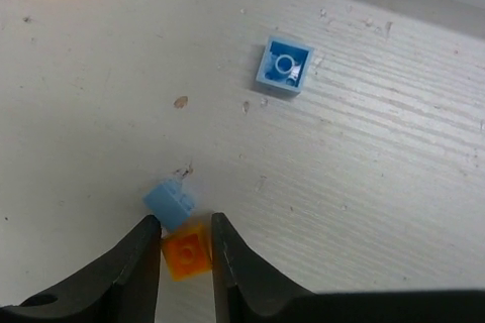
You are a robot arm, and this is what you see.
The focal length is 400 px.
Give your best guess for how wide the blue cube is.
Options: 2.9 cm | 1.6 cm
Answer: 1.6 cm
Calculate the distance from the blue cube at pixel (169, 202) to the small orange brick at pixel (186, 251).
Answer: 2.1 cm.
